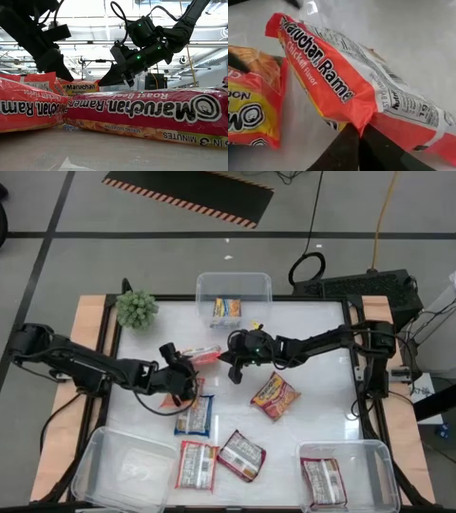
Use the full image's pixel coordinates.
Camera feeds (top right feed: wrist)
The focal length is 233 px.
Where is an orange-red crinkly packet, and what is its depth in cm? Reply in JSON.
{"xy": [353, 86], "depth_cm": 11.4}
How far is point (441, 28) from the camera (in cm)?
26.6
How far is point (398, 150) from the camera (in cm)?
7.5
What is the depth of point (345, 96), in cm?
11.3
